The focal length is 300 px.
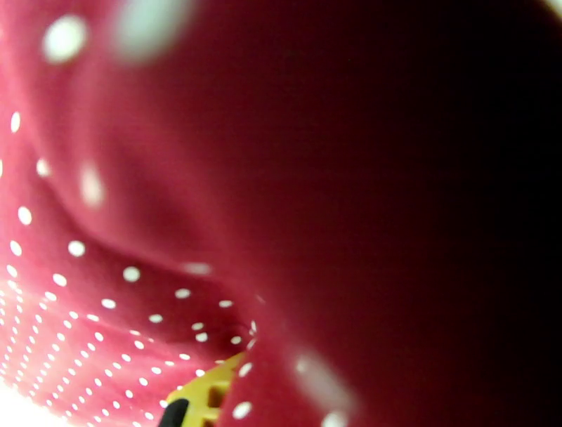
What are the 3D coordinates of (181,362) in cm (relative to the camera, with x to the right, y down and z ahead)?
(-3.7, 5.5, 9.8)

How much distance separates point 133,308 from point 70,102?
6.9cm

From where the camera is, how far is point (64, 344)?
3.96 inches

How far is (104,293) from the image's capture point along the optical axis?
85 mm

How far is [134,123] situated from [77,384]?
0.140 metres

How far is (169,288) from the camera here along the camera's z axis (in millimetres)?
84

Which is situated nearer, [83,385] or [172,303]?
[172,303]

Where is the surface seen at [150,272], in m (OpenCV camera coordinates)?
(-0.039, 0.017, 0.082)

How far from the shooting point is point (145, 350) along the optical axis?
9.8 centimetres

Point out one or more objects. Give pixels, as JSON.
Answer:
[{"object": "red cloth", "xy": [211, 175]}]

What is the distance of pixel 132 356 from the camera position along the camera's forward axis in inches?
3.95

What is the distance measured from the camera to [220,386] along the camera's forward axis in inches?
2.63

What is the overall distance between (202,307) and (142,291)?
2.0 cm

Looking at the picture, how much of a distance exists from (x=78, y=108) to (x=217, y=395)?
0.086 m

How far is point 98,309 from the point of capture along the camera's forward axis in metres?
0.088

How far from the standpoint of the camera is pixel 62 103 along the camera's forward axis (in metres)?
0.062
